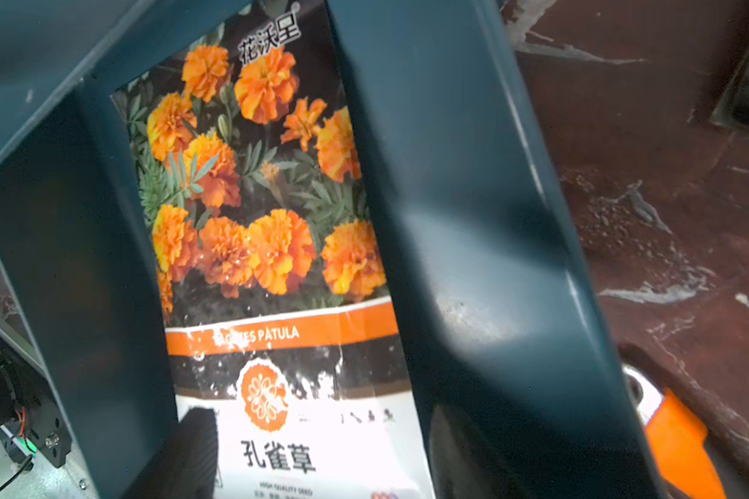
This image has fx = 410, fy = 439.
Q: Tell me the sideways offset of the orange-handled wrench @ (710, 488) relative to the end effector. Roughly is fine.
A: 15 cm to the right
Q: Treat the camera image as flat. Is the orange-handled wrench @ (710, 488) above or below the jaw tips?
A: Below
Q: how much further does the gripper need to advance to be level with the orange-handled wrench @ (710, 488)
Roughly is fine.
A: Around 4 cm
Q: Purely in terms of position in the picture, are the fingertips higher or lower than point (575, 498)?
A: Higher
